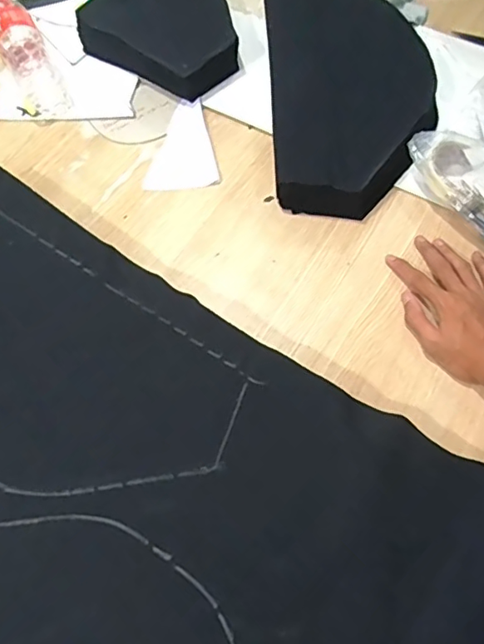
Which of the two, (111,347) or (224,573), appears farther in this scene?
(111,347)

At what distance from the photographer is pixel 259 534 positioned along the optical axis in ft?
1.660

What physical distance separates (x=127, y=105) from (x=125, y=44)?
3.26 inches

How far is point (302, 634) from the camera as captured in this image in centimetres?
47.7

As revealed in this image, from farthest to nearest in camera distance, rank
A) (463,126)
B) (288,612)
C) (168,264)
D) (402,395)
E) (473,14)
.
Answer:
1. (473,14)
2. (463,126)
3. (168,264)
4. (402,395)
5. (288,612)

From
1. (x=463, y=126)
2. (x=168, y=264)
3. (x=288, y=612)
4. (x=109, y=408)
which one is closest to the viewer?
(x=288, y=612)

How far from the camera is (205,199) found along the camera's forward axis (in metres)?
0.716

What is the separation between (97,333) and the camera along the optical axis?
1.904 ft

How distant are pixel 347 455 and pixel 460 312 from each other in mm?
208

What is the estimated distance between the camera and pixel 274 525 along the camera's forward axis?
1.666 feet

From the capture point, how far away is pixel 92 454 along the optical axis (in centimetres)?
54.1

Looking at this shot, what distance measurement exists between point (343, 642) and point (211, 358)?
276 mm

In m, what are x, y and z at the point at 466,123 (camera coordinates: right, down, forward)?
(0.319, -0.283, 0.745)

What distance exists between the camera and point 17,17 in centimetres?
77.2

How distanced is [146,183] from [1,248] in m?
0.205

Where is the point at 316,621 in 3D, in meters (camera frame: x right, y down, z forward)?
(0.064, 0.255, 0.479)

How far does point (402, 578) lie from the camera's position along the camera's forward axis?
48.5cm

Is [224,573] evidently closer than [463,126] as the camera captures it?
Yes

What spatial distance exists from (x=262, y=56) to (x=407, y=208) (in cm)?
32.3

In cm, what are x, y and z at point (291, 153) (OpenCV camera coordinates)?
(6.3, -21.6, 68.3)

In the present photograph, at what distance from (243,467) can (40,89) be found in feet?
1.981

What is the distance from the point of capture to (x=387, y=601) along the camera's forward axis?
47.9 cm

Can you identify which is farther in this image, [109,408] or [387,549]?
[109,408]
